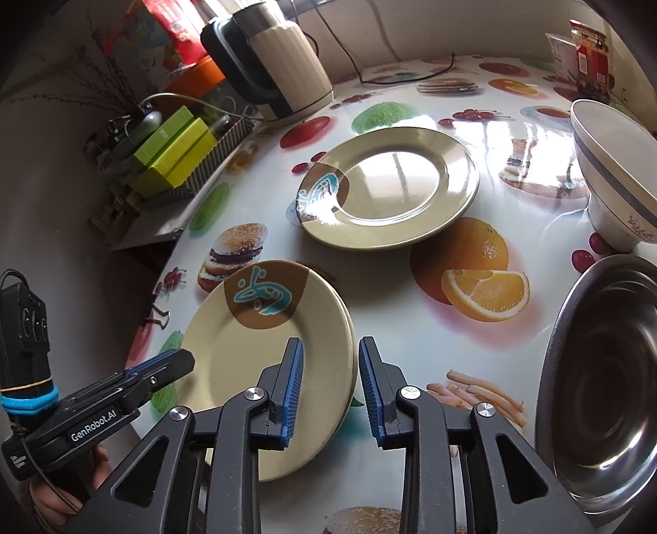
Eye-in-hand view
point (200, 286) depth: 24.8 centimetres.
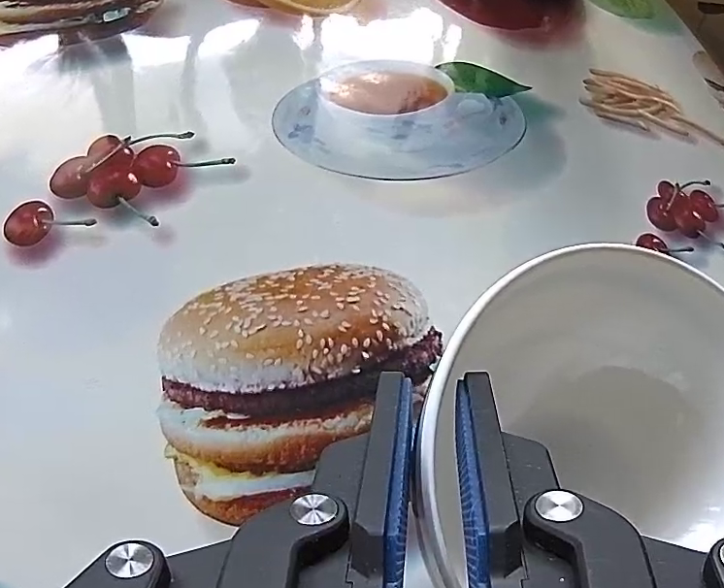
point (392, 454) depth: 9.4 centimetres.
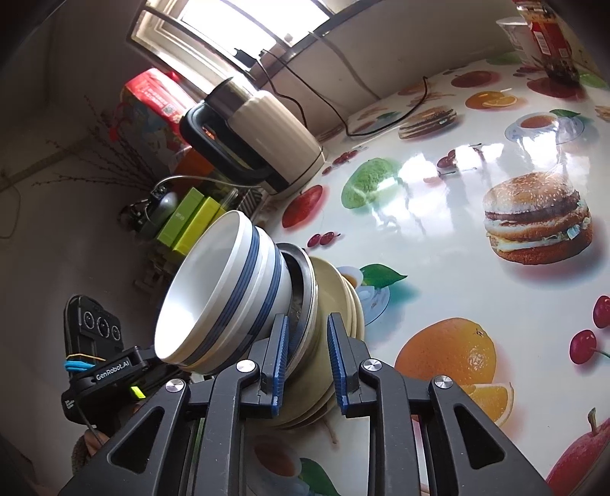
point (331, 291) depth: 16.4 centimetres.
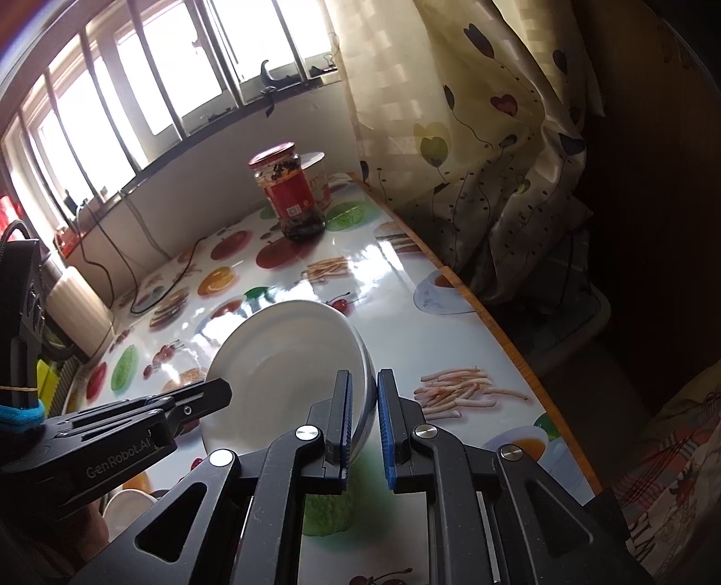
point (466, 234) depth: 42.5 centimetres.
